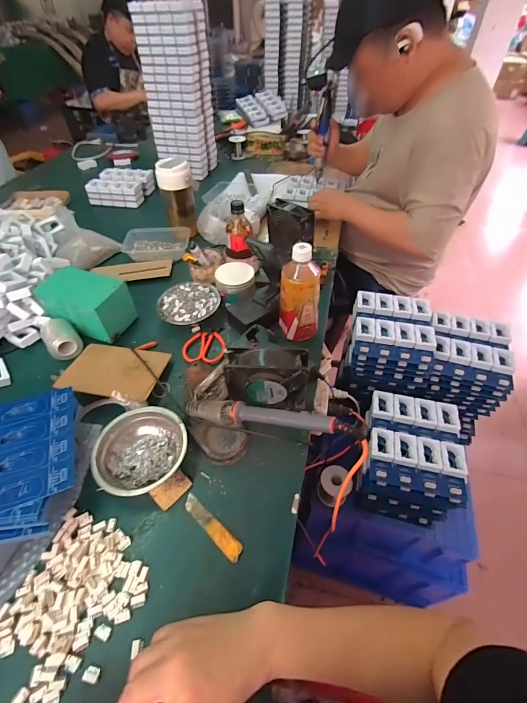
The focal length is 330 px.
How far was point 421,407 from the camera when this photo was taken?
68.2cm

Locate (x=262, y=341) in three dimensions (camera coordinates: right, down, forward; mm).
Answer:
(-1, -19, 612)

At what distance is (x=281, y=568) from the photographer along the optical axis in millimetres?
393

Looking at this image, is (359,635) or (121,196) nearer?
(359,635)

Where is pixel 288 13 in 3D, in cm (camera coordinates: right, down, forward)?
(10.8, -145.4, 141.9)

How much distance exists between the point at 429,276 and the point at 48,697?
122.5 centimetres

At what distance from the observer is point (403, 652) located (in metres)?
0.32

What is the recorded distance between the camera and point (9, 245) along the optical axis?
0.75 meters

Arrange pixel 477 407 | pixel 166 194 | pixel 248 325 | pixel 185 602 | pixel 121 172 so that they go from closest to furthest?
pixel 185 602
pixel 248 325
pixel 477 407
pixel 166 194
pixel 121 172

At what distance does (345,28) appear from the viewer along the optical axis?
750 millimetres

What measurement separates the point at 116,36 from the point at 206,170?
5.138 feet

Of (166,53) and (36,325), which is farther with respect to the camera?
(166,53)

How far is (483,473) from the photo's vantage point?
1.41m

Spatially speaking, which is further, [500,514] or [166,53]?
[500,514]

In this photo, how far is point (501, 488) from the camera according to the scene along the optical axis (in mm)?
1364

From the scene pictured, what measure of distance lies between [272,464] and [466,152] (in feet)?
2.54

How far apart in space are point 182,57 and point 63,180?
0.66 metres

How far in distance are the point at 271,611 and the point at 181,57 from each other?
135.3 centimetres

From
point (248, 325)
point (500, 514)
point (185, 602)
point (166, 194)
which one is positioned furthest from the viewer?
point (500, 514)

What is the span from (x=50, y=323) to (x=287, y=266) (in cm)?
46.6

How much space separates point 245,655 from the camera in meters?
0.29

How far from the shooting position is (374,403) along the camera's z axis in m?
0.69

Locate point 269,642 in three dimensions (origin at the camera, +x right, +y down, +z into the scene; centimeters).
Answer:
(0.6, 26.8, 30.3)
